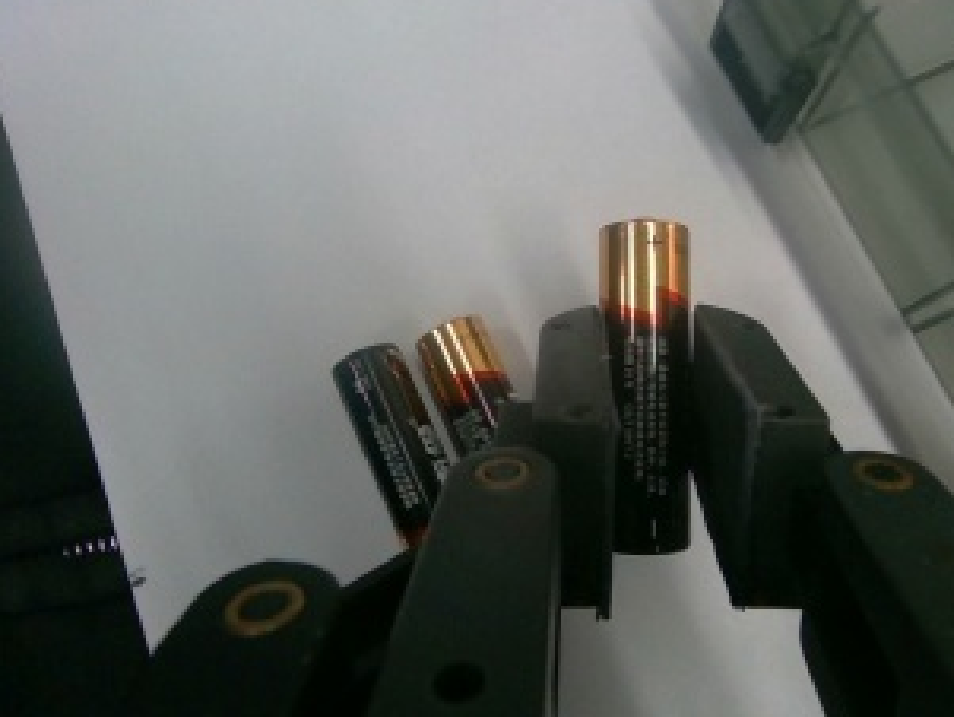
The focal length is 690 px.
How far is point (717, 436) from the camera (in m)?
0.084
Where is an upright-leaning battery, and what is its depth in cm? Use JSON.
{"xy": [644, 245], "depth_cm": 9.3}
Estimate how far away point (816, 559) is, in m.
0.068
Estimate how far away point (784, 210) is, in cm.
15.0
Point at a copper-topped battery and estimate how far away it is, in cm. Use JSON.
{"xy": [457, 356], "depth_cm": 13.3}
